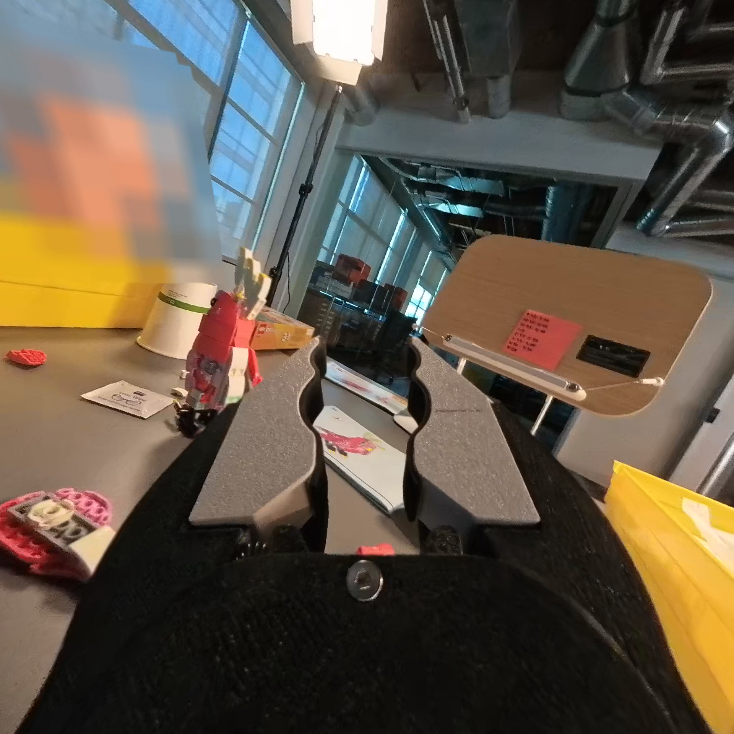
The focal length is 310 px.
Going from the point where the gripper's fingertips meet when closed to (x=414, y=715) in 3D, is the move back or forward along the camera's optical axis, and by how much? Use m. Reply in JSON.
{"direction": "back", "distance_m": 0.115}

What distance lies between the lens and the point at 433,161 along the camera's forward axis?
3.047m

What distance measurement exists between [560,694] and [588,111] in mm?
3415

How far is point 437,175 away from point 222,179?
8.061 ft

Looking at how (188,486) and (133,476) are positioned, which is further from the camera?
(133,476)

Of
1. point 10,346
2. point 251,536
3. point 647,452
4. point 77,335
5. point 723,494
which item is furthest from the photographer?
point 647,452

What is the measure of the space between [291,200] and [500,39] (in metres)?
2.386

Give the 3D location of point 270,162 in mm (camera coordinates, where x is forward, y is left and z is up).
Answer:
(3412, 1074, 2264)

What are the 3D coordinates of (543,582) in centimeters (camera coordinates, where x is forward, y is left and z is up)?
(5.3, -3.0, -3.7)

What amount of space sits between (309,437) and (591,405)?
0.445 meters

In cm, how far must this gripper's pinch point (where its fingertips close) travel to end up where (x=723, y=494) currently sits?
315.6

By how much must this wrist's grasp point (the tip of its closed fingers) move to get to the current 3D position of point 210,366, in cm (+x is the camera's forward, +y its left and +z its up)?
(11.4, 13.5, -1.3)

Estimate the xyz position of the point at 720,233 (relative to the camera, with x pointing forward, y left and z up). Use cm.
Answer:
(263.6, -302.6, 114.7)

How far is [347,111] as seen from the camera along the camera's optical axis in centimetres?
322.9

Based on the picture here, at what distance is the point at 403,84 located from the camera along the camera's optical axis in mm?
3115

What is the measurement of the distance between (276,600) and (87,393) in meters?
0.319

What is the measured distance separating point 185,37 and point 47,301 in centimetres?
344.1

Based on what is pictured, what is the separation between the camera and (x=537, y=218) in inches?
162.92

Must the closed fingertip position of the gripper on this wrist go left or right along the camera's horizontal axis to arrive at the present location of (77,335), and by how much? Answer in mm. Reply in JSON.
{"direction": "left", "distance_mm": 350}

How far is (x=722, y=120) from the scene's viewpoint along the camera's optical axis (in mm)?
1890

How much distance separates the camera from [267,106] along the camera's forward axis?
3134mm

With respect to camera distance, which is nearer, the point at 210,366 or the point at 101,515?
the point at 101,515

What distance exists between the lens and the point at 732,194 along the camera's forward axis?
7.886 feet

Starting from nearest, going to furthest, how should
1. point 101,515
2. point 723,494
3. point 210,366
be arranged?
1. point 101,515
2. point 210,366
3. point 723,494

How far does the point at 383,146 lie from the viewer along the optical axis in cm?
320.5

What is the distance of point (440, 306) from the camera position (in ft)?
1.855

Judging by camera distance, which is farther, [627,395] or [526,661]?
[627,395]
